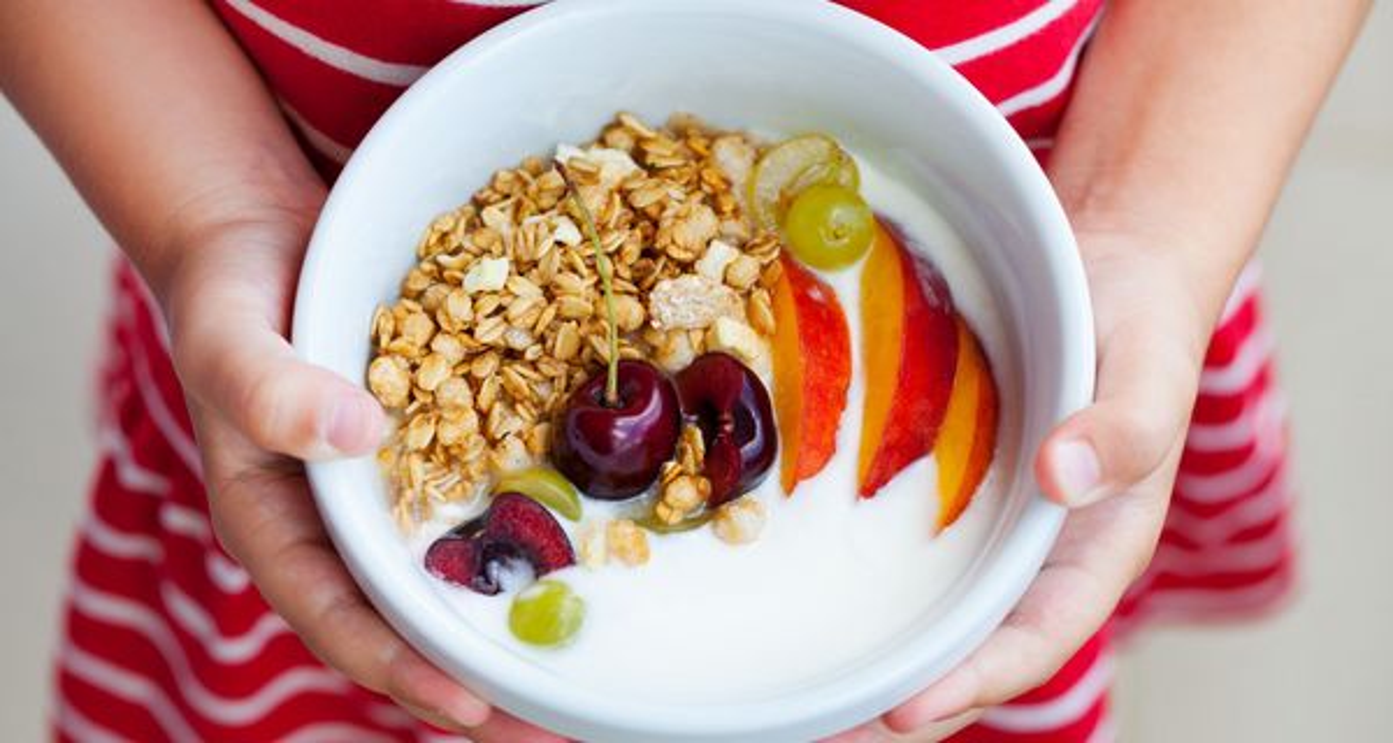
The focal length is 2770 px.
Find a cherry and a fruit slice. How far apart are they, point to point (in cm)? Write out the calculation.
Cherry: at (730, 423), depth ≈ 48.1 cm
Fruit slice: at (901, 358), depth ≈ 49.2 cm
Difference in the image plane ≈ 3.3 cm
Depth difference = 49.2 - 48.1 = 1.1 cm
Straight-line distance = √(difference in the image plane² + depth difference²) = √(3.3² + 1.1²) = 3.5 cm
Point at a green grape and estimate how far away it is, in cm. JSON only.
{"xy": [797, 175], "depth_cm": 51.3}
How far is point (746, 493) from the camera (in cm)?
48.5
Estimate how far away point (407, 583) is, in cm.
46.6
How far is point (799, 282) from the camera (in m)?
0.501
